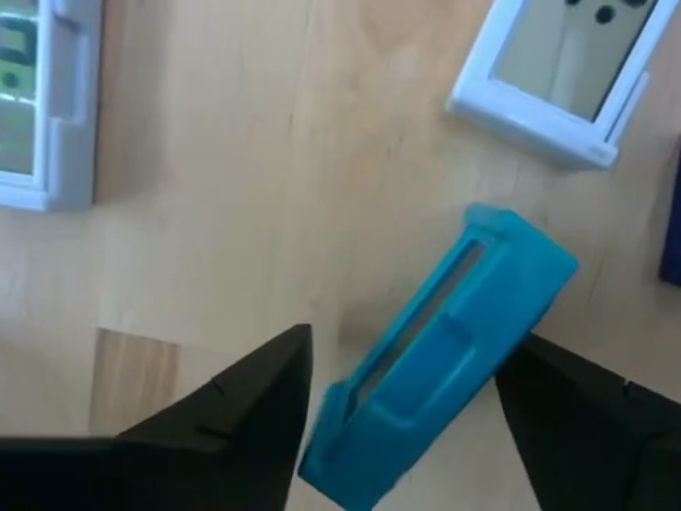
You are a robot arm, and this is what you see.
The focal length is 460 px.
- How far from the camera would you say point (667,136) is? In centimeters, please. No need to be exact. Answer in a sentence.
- The depth of point (667,136) is 10cm.
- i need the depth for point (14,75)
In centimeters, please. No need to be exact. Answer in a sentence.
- Along the camera's viewing axis, point (14,75) is 10cm out.
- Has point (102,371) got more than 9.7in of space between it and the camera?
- no
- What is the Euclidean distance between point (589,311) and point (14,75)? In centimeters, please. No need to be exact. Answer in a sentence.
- Point (589,311) and point (14,75) are 14cm apart.
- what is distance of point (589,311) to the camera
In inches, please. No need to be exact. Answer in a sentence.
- The z-distance from the camera to point (589,311) is 4in.
